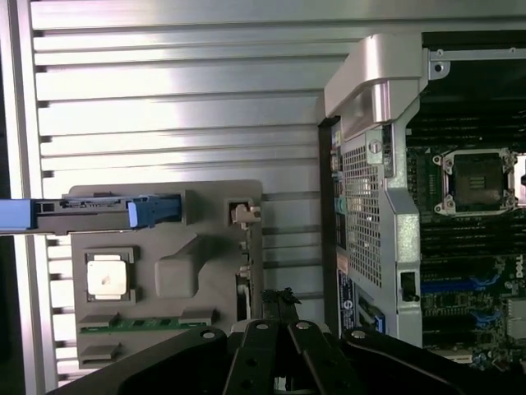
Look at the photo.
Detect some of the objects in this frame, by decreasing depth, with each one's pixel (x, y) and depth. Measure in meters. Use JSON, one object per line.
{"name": "green computer motherboard", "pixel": [464, 163], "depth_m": 0.363}
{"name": "green RAM module", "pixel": [146, 324], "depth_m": 0.356}

